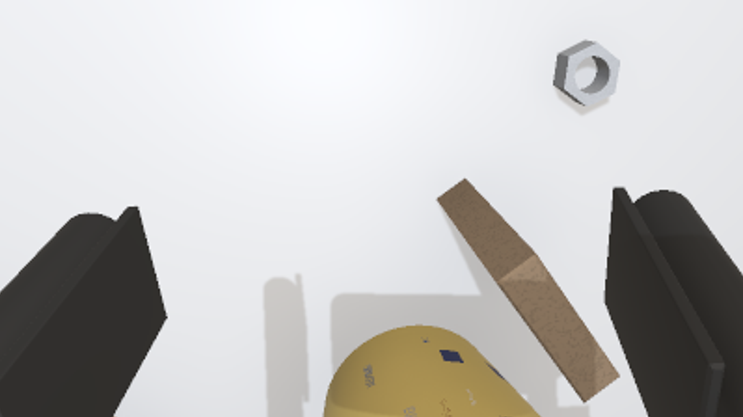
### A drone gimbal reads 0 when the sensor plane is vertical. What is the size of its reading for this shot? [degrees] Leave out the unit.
70

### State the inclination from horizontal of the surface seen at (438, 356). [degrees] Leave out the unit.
81

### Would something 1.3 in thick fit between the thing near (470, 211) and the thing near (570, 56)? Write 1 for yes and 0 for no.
1

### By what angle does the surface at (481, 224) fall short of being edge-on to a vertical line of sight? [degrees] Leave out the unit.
0

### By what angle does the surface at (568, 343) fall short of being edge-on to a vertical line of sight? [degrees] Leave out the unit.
90

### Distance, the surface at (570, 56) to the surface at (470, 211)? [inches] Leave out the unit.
2.5

